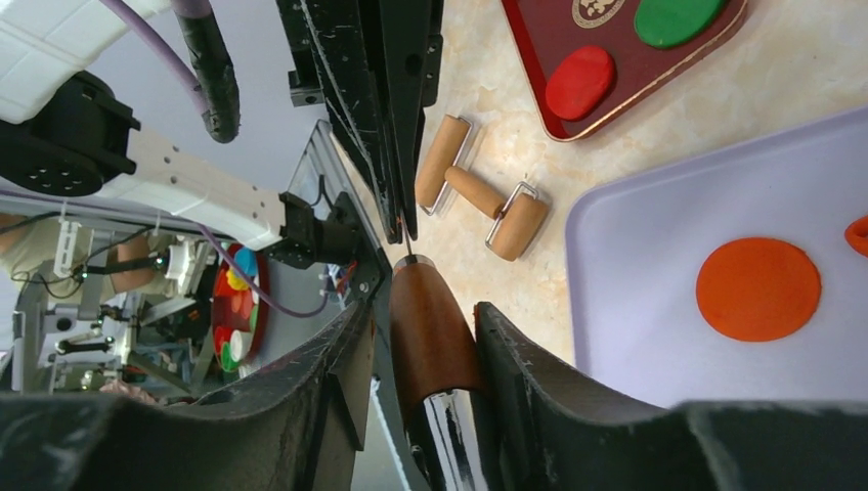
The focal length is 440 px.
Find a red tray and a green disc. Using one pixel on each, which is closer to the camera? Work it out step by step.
Red tray: at (550, 35), depth ≈ 42.2 cm
Green disc: at (670, 20), depth ≈ 32.4 cm
Comparison: 32.4 < 42.2
Closer: green disc
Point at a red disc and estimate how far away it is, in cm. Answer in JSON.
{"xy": [582, 77], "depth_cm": 37.7}
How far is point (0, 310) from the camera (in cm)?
83.0
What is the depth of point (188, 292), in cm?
148.6
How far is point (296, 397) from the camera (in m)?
0.072
